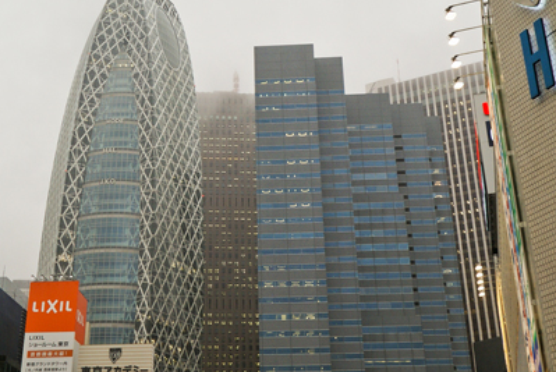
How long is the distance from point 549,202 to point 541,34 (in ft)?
30.5

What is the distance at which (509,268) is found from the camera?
52.0 metres

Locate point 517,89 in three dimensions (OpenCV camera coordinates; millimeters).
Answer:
(13496, -5367, 38731)

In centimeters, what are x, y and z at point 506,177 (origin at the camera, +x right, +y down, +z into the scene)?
(1345, -44, 4015)

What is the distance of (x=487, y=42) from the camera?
43.2 meters

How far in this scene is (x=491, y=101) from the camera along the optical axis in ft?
150

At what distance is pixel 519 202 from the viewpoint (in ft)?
123

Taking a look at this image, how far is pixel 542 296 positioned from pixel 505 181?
10.1 m

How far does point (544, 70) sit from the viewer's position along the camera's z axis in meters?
36.9

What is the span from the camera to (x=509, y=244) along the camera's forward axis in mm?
46757

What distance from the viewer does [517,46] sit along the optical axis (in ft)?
128

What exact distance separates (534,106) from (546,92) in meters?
1.00

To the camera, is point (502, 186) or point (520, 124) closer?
point (520, 124)

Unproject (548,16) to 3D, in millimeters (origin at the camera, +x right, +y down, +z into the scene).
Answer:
(14474, -9059, 37133)

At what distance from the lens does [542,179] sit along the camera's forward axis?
117ft

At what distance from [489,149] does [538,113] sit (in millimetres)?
28266

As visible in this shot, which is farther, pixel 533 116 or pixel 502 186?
pixel 502 186

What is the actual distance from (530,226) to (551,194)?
1979 mm

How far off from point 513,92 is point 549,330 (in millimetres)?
13667

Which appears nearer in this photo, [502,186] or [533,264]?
[533,264]

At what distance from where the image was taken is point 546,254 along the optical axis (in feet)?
113
